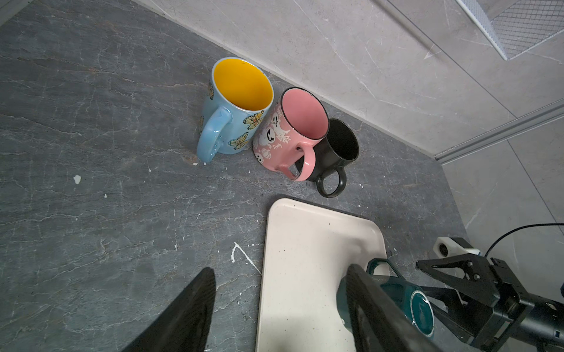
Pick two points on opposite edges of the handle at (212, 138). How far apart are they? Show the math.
Physical span ≈ 7.3 cm
Opposite edges: (204, 162), (223, 107)
Span in the image = √((223 − 204)² + (162 − 107)²) = 58 px
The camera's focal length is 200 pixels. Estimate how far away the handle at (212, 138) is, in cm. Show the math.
Distance from the camera = focal length × physical span ÷ span in the image = 200 × 7.3 ÷ 58 = 25.2 cm
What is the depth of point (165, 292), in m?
0.229
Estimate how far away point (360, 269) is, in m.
0.087
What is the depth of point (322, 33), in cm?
43.2
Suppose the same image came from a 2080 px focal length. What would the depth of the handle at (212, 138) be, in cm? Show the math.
Distance from the camera = focal length × physical span ÷ span in the image = 2080 × 7.3 ÷ 58 = 261.8 cm
